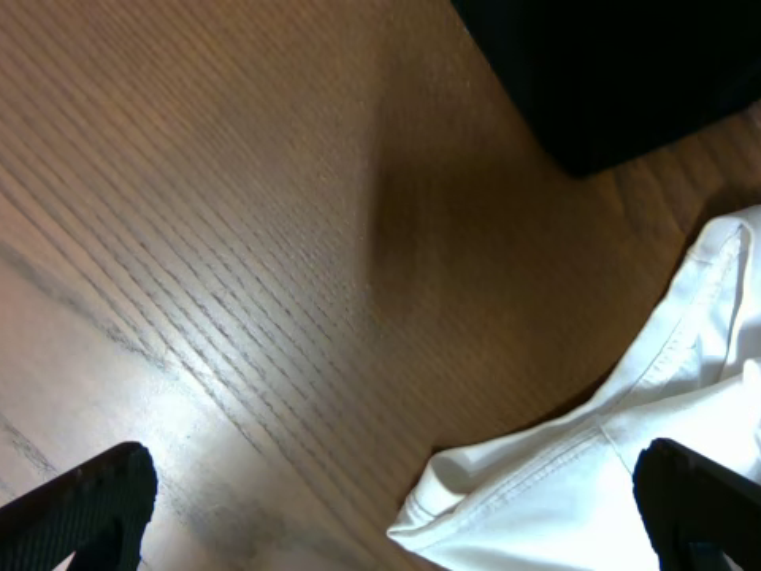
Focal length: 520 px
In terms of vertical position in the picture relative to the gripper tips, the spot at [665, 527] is further down.
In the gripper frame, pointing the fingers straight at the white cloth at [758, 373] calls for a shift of 15.5 cm to the right and 5.7 cm down.
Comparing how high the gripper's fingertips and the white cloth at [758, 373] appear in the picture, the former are lower.
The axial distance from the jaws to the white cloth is 10.9 cm.
